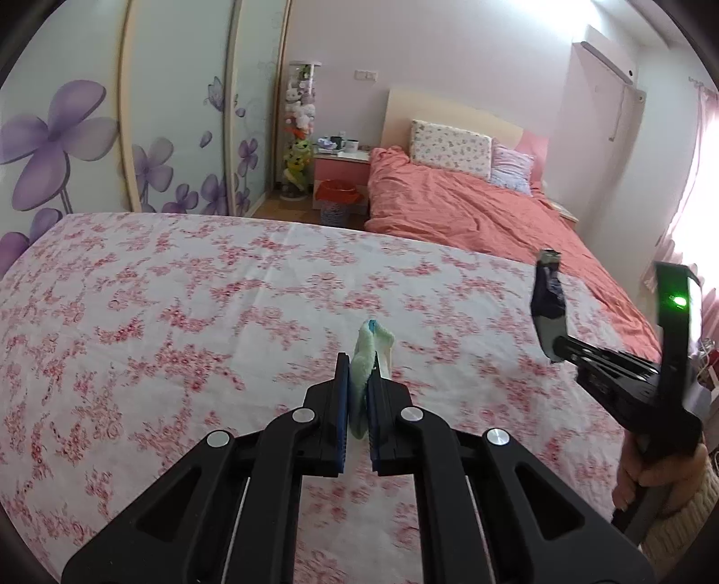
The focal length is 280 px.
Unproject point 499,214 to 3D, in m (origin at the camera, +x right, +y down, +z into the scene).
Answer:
(0.808, -0.451, 1.394)

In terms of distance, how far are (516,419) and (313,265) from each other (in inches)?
10.68

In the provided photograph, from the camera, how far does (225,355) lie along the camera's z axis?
21.1 cm

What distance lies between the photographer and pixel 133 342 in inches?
7.73

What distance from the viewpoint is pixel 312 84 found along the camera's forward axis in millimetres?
1625

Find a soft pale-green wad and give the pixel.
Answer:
(366, 360)

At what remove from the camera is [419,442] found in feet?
0.21

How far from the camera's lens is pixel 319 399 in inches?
3.28

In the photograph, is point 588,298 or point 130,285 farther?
point 588,298

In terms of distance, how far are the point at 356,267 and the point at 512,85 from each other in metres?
2.50

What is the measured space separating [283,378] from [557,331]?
0.25 metres

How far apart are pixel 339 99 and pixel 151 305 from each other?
87.20 inches

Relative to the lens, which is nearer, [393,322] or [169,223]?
[393,322]

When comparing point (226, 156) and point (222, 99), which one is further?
point (226, 156)

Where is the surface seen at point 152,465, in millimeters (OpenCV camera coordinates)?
(-145, 121, 125)

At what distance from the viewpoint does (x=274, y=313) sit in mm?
256

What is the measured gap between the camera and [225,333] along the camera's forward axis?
0.23 metres

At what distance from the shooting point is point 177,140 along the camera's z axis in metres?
0.87
